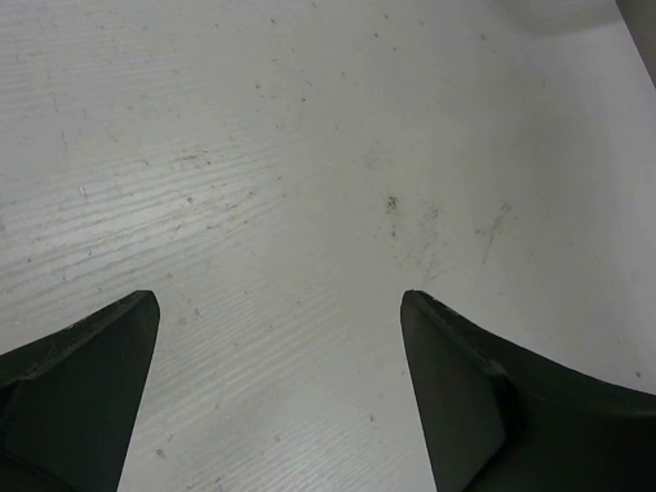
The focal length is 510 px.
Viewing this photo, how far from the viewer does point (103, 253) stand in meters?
0.199

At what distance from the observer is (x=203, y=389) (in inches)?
8.24

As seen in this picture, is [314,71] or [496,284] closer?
[314,71]

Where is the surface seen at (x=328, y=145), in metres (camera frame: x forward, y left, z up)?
(0.274, 0.000, 0.055)

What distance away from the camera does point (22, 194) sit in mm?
187

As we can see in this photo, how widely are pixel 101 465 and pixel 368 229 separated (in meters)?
0.193

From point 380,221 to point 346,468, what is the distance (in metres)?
0.128

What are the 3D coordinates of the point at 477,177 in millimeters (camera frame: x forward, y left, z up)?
(334, -96, 44)

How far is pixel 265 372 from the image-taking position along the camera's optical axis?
226 mm

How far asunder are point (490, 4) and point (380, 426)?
31.8 cm

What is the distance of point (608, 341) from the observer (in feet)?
1.219

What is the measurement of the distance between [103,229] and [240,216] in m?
0.062

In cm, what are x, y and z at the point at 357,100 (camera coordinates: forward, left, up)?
(29.2, -1.6, 8.4)

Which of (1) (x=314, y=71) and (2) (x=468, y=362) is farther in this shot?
(1) (x=314, y=71)

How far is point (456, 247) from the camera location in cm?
30.9

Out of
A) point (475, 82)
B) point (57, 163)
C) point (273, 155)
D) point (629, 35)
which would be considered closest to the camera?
point (57, 163)

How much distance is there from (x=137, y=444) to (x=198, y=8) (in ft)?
0.676

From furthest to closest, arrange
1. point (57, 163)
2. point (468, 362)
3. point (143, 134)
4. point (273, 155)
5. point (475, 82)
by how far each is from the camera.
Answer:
point (475, 82)
point (273, 155)
point (143, 134)
point (57, 163)
point (468, 362)

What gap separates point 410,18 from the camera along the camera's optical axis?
0.334 metres

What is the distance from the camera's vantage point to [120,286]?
20.0 cm

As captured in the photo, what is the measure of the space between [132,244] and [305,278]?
84 mm

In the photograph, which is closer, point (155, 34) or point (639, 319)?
point (155, 34)

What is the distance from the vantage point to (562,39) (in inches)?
16.98
